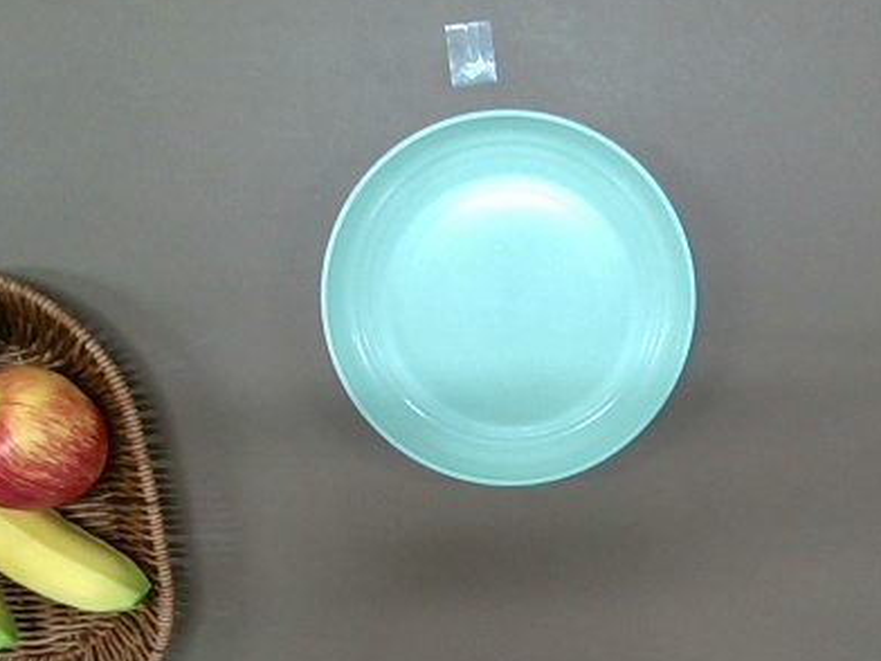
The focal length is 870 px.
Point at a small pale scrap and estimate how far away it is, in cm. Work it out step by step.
Position in the image: (468, 50)
Opposite edges: (467, 23), (473, 84)
Size in the image = √((473 − 467)² + (84 − 23)²) = 61 px
Real size ≈ 3.0 cm
Distance = focal length × real size / size in the image = 870 × 3.0 / 61 = 42.8 cm
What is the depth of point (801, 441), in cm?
50.6
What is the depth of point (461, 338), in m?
0.483
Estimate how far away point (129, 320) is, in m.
0.484
